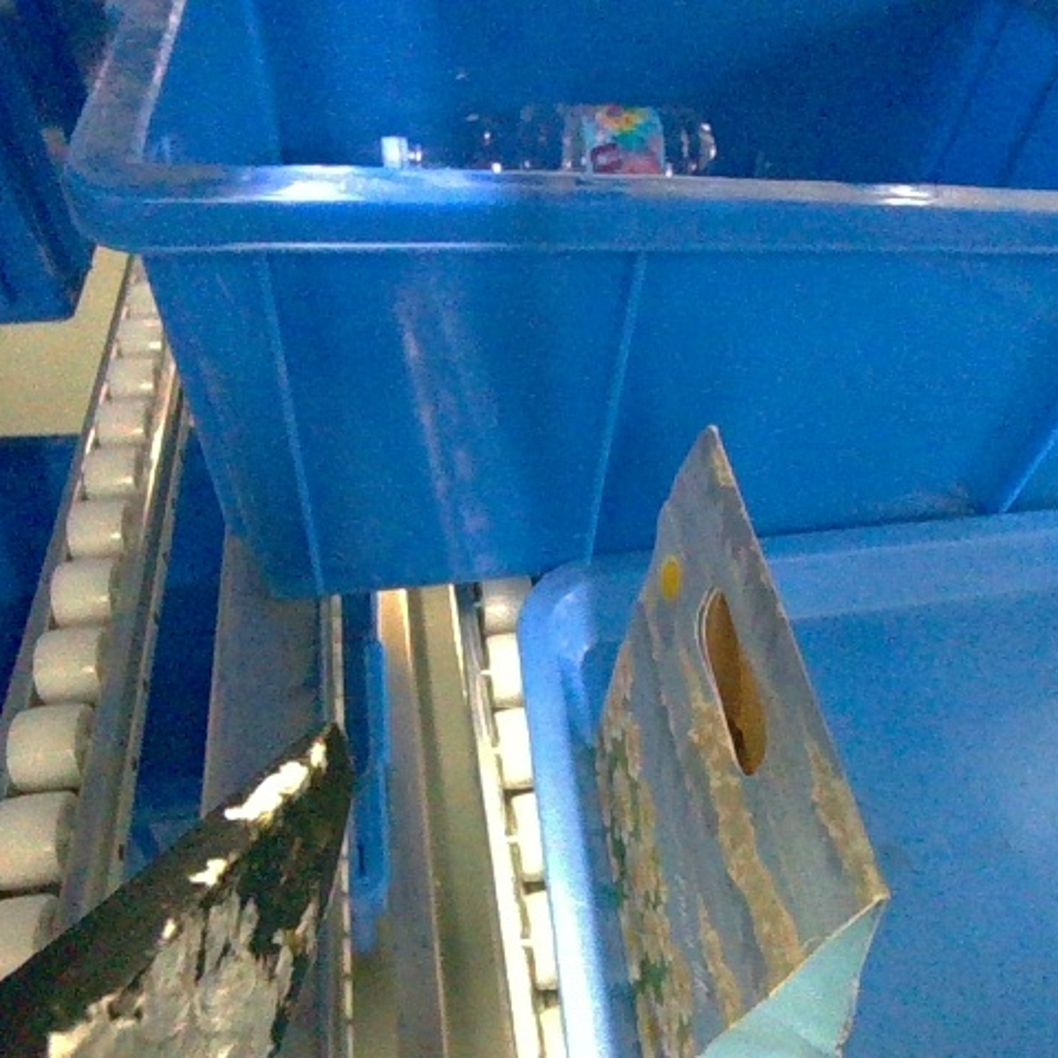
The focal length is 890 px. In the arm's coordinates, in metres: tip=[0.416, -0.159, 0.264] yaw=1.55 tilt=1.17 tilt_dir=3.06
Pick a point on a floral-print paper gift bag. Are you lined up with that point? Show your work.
Floral-print paper gift bag: at (752, 893)
Spot straight below the gripper: (603, 1010)
Error right in the image ≈ 0.025 m
Error up in the image ≈ 0.011 m
Image right, in the arm's axes = (cos(yaw), sin(yaw)) = (cos(1.55), sin(1.55)) = (0.021, 1.000)
Image up, in the arm's axes = (-sin(yaw), cos(yaw)) = (-1.000, 0.021)
Move = error right × image right + error up × image up = 0.025 × (0.021, 1.000) + 0.011 × (-1.000, 0.021) = (-0.010, 0.025) m
Target = tip + move = (0.416, -0.159) + (-0.010, 0.025) = (0.406, -0.134) m
Length of the move = √((-0.010)² + 0.025²) = 0.027 m
Lined up (within 0.02 m)? 0.027 ≥ 0.02, so no
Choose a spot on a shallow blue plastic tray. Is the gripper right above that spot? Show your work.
Shallow blue plastic tray: at (964, 644)
Spot straight below the gripper: (603, 1010)
Error right in the image ≈ 0.159 m
Error up in the image ≈ 0.151 m
Image right, in the arm's axes = (cos(yaw), sin(yaw)) = (cos(1.55), sin(1.55)) = (0.021, 1.000)
Image up, in the arm's axes = (-sin(yaw), cos(yaw)) = (-1.000, 0.021)
Move = error right × image right + error up × image up = 0.159 × (0.021, 1.000) + 0.151 × (-1.000, 0.021) = (-0.148, 0.162) m
Target = tip + move = (0.416, -0.159) + (-0.148, 0.162) = (0.268, 0.003) m
Length of the move = √((-0.148)² + 0.162²) = 0.219 m
Lined up (within 0.02 m)? 0.219 ≥ 0.02, so no
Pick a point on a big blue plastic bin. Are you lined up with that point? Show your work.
Big blue plastic bin: at (1028, 265)
Spot straight below the gripper: (603, 1010)
Error right in the image ≈ 0.132 m
Error up in the image ≈ 0.210 m
Image right, in the arm's axes = (cos(yaw), sin(yaw)) = (cos(1.55), sin(1.55)) = (0.021, 1.000)
Image up, in the arm's axes = (-sin(yaw), cos(yaw)) = (-1.000, 0.021)
Move = error right × image right + error up × image up = 0.132 × (0.021, 1.000) + 0.210 × (-1.000, 0.021) = (-0.207, 0.136) m
Target = tip + move = (0.416, -0.159) + (-0.207, 0.136) = (0.209, -0.023) m
Length of the move = √((-0.207)² + 0.136²) = 0.248 m
Lined up (within 0.02 m)? 0.248 ≥ 0.02, so no
